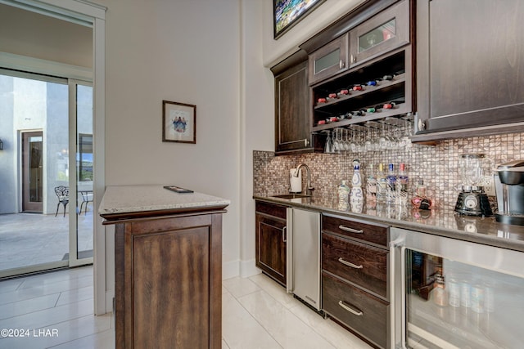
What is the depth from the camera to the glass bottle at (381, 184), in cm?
207.2
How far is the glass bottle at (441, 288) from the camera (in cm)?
130.3
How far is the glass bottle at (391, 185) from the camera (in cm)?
196.6
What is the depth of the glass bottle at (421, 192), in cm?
183.3
